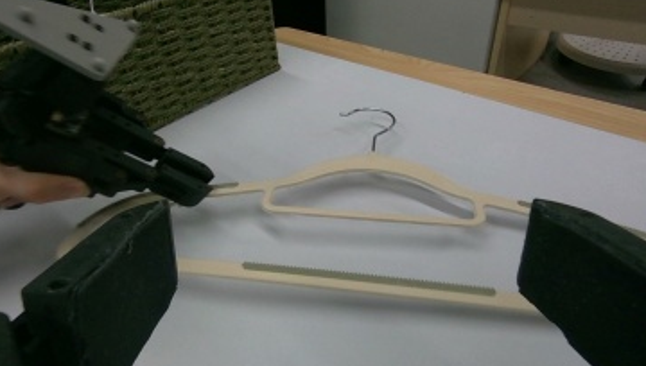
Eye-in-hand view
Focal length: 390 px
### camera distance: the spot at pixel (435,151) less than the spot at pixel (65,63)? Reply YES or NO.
NO.

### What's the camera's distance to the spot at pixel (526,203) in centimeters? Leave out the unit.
28.0

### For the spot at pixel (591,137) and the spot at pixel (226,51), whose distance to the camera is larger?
spot at pixel (226,51)

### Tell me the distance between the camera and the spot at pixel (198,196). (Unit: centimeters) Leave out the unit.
28.4

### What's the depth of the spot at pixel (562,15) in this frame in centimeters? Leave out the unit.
124.3

